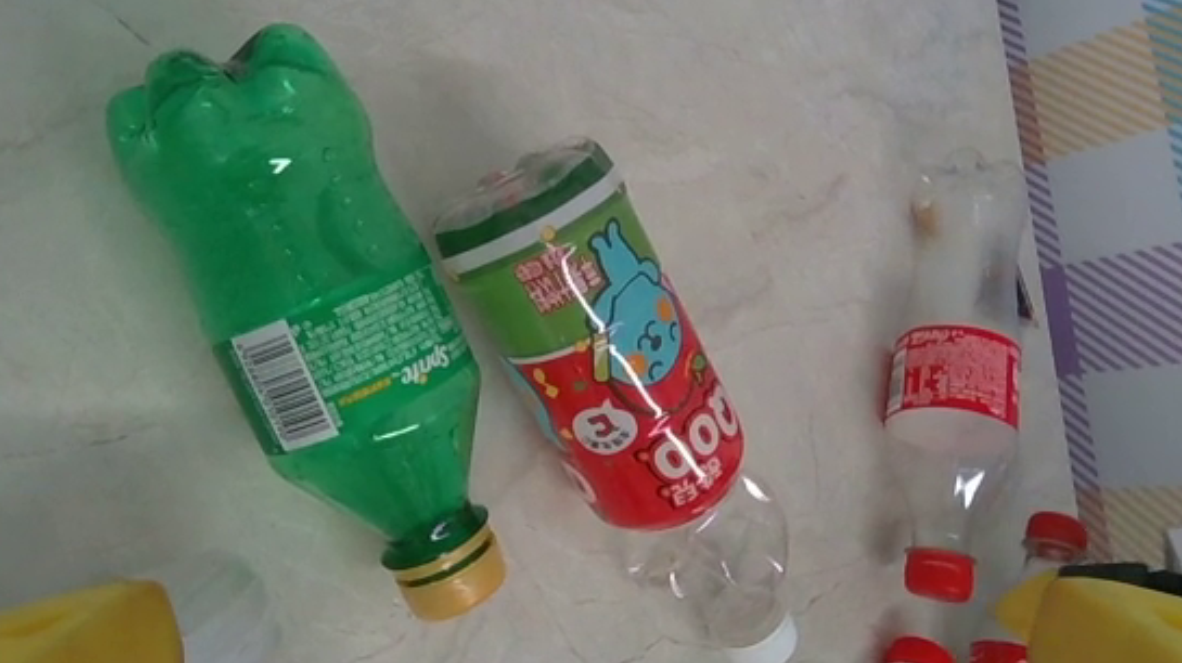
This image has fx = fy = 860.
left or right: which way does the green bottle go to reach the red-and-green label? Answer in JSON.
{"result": "right"}

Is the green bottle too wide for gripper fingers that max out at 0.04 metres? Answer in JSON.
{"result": true}

